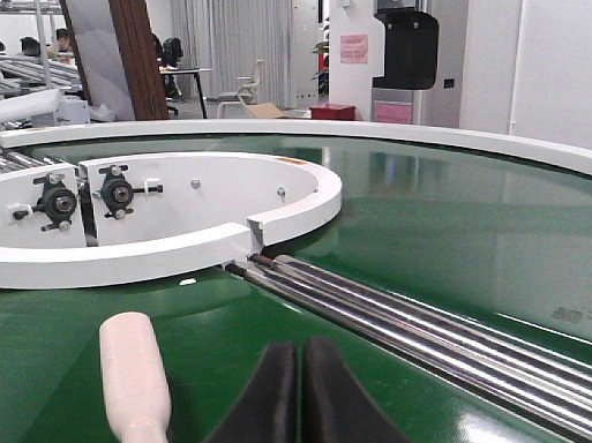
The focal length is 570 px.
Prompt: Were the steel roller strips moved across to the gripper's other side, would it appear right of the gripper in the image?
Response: No

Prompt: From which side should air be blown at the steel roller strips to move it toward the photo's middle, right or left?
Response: Right

